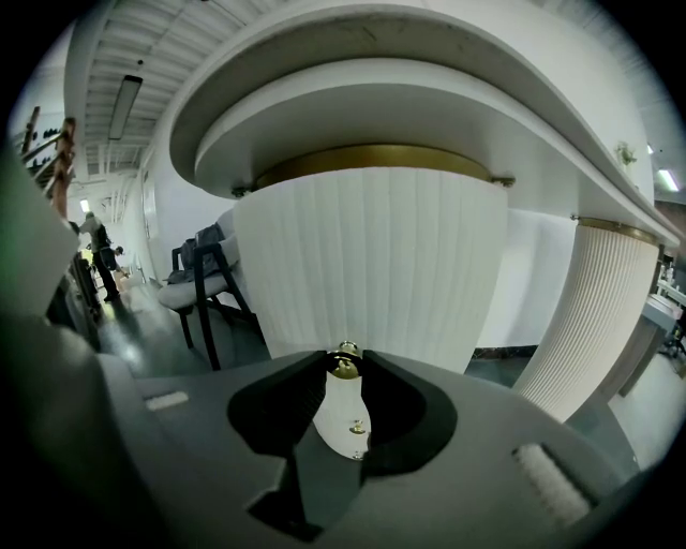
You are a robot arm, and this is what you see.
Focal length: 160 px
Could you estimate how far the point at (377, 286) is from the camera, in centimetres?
Approximately 9.7 centimetres.

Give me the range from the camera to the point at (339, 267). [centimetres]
Roughly 9.7 centimetres from the viewpoint.

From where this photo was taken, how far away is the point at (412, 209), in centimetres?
About 8.0 centimetres.

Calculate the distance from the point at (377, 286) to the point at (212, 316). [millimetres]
Roughly 1578 millimetres in a straight line.

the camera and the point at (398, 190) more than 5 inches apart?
No.

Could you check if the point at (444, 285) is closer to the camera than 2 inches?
No.

